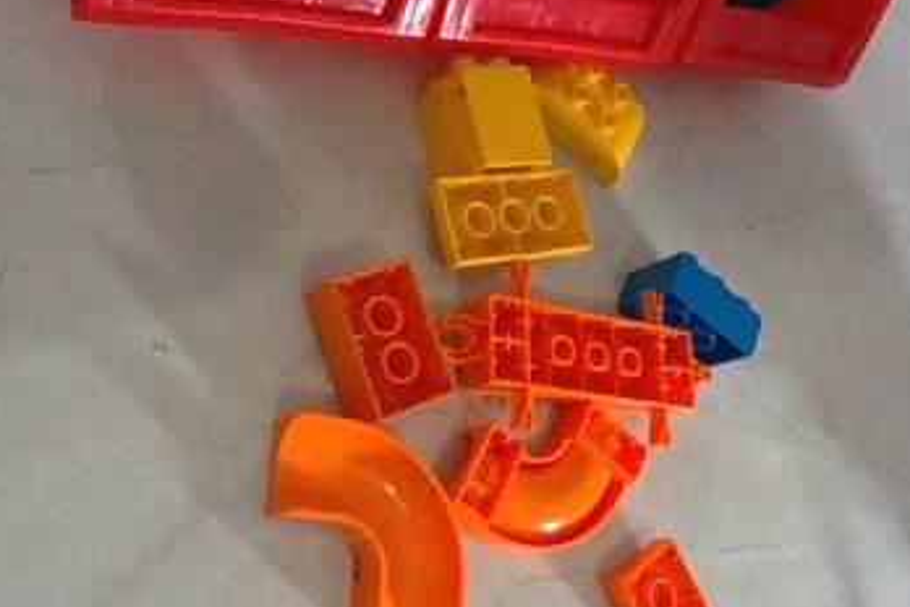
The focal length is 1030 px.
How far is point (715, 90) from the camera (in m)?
0.487
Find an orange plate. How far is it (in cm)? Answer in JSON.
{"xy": [584, 351], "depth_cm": 37.0}
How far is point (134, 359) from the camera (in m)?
0.307
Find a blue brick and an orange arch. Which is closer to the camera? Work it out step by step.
Blue brick: at (694, 307), depth ≈ 39.8 cm
Orange arch: at (375, 516), depth ≈ 32.2 cm
Compare the depths: 32.2 < 39.8
Closer: orange arch
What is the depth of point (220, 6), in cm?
31.6
